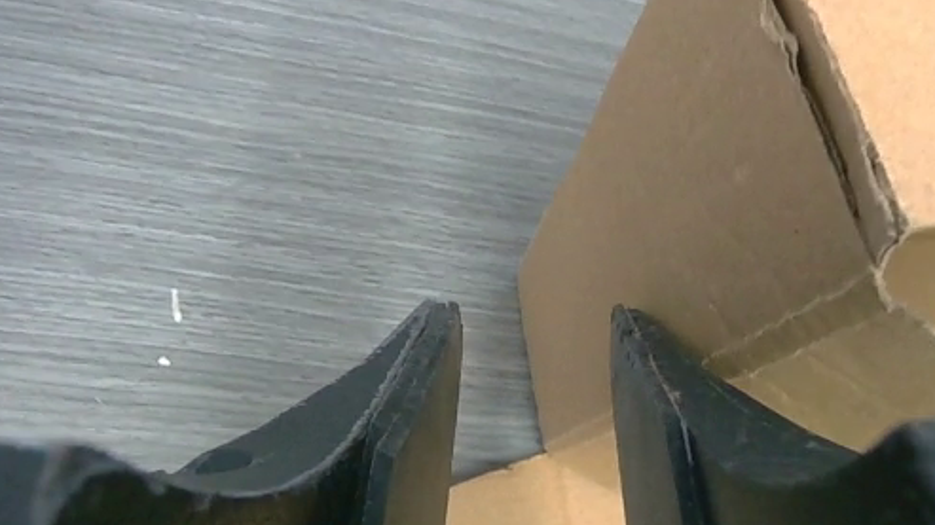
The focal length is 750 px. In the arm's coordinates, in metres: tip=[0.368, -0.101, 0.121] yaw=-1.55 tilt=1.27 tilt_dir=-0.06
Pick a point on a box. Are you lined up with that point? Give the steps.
Box: at (863, 167)
Where the gripper would land if lowered vertically: (463, 409)
Gap right in the picture: about 0.024 m
Gap up in the picture: about 0.003 m
Picture right, in the arm's axes = (cos(yaw), sin(yaw)) = (cos(-1.55), sin(-1.55)) = (0.021, -1.000)
Picture up, in the arm's axes = (-sin(yaw), cos(yaw)) = (1.000, 0.021)
Move = gap right * picture right + gap up * picture up = 0.024 * (0.021, -1.000) + 0.003 * (1.000, 0.021) = (0.004, -0.024) m
Target = tip + move = (0.368, -0.101) + (0.004, -0.024) = (0.372, -0.125) m
Distance to move = sqrt(0.004^2 + (-0.024)^2) = 0.024 m
Lined up (within 0.02 m)? 0.024 >= 0.02, so no
